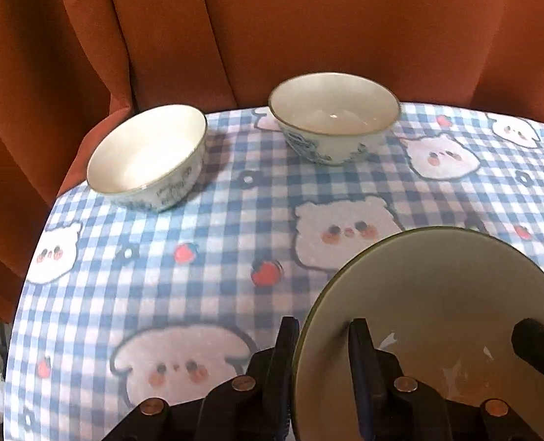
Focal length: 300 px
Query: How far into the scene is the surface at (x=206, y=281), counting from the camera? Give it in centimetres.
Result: 24.7
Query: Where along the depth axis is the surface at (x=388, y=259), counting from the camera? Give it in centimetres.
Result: 11.0
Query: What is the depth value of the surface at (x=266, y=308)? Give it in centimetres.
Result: 22.6
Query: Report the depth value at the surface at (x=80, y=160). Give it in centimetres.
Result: 34.0
